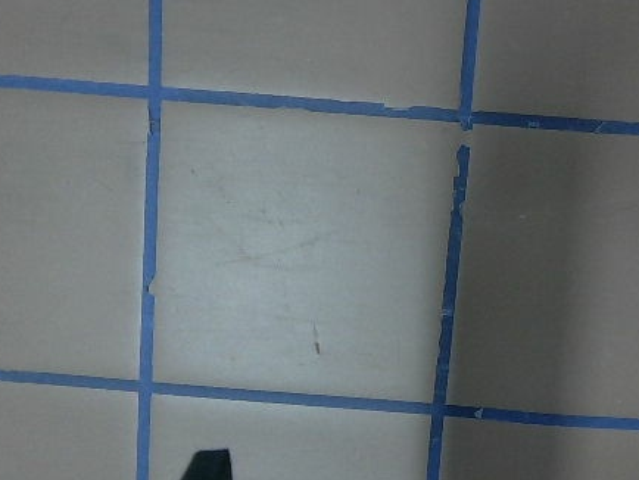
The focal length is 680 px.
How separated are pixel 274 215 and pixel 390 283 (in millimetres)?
107

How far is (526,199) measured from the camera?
52.2cm

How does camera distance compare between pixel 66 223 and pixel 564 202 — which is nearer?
pixel 564 202

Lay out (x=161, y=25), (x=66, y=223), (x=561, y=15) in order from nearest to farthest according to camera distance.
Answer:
(x=561, y=15), (x=161, y=25), (x=66, y=223)

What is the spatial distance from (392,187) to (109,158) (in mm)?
222

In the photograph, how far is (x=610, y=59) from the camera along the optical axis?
0.496 m

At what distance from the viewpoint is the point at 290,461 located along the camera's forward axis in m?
0.580

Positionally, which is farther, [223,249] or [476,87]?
[223,249]

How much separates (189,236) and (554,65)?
314 millimetres

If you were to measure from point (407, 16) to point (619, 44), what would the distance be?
16.2cm

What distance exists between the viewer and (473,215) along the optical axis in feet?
1.733

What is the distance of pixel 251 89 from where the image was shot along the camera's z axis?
0.528 metres

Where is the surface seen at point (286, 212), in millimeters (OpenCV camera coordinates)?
(-26, -22, 543)

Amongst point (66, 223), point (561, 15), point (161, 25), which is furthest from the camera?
point (66, 223)

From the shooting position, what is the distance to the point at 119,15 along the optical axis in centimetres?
52.8

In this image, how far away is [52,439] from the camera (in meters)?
0.597

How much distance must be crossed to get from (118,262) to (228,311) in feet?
0.314

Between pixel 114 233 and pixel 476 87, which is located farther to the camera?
pixel 114 233

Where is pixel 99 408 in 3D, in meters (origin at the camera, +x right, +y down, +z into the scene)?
(-0.180, 0.139, 0.588)

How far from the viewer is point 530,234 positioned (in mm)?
526

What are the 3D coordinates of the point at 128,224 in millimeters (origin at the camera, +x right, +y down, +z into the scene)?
(-150, -13, 557)

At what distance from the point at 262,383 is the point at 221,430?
0.176 feet

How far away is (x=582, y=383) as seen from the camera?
544mm
